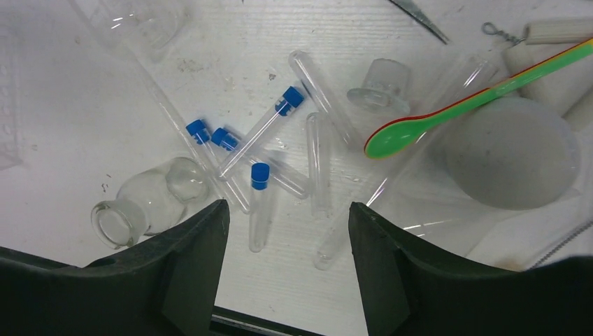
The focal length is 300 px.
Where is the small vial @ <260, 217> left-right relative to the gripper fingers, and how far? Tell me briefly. Best guess: 2.5 centimetres left.
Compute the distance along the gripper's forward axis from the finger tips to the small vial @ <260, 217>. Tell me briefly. About 4.8 centimetres along the axis.
